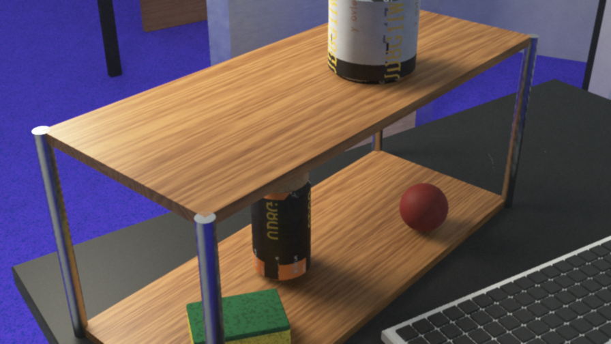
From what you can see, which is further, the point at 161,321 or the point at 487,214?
the point at 487,214

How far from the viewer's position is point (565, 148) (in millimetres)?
1060

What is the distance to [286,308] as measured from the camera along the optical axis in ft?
2.42

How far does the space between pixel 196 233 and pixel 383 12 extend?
0.930ft

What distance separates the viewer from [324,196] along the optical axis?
92.6cm

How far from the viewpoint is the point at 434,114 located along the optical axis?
2.85 meters

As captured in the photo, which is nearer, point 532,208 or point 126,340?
point 126,340

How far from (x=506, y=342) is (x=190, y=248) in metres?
0.37

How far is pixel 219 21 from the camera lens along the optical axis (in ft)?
6.92

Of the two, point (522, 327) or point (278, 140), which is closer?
point (278, 140)

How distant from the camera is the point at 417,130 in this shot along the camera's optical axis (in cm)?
111.4

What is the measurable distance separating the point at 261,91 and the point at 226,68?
69mm

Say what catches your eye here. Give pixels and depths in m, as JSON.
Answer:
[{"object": "ball", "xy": [423, 207], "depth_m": 0.821}, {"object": "sponge", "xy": [245, 319], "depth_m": 0.672}, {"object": "jar", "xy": [283, 231], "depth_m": 0.738}]

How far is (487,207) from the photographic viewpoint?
0.90 meters

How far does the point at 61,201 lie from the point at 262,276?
23.8 cm

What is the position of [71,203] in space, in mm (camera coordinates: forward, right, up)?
(2288, -734, -97)

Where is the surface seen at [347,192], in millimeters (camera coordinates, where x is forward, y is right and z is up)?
(934, 54, -26)

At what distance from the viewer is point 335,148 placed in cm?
58.8
